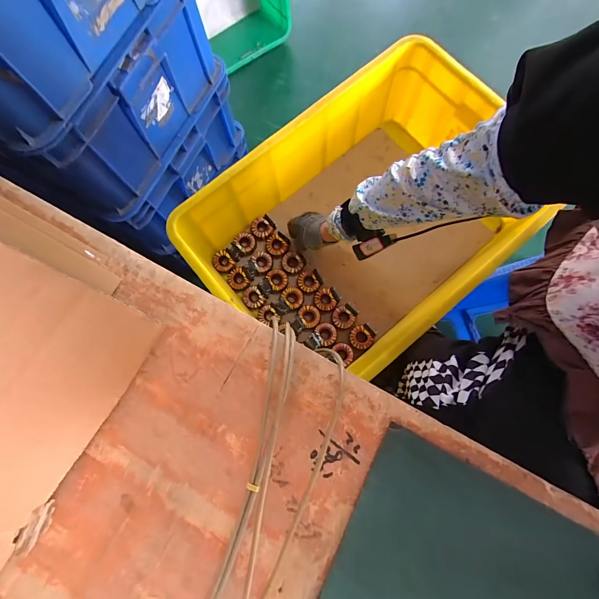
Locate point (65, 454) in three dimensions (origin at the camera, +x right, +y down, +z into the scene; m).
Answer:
(-0.145, 0.096, 0.194)

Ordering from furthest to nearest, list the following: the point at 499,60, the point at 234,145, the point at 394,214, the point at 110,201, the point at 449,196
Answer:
the point at 499,60 > the point at 234,145 > the point at 110,201 > the point at 394,214 > the point at 449,196

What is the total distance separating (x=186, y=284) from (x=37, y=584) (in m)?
0.204

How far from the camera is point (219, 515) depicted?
19.8 centimetres

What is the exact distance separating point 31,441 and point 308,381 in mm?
163

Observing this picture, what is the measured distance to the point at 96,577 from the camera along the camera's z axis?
0.191 meters

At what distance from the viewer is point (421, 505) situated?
7.62 inches

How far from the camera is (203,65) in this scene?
60.3cm

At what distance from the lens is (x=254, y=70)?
3.587ft

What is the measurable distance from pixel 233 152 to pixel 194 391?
76.9 centimetres

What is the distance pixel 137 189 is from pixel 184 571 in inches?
23.41

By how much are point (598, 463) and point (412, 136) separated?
71.1cm

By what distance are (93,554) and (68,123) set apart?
18.87 inches

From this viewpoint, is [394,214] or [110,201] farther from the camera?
[110,201]

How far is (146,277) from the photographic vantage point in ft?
0.769

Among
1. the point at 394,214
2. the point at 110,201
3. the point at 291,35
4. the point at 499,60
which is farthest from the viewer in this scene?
the point at 499,60

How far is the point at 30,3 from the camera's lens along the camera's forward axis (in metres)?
0.340

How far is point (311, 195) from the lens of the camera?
70.4cm

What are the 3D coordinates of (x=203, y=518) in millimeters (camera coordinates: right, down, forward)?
(-61, 138, 198)

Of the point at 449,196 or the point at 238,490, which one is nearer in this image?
the point at 238,490

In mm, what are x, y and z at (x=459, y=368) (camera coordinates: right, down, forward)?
(162, 69, 318)

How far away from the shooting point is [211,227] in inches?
24.56

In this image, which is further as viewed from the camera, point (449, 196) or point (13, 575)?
point (449, 196)
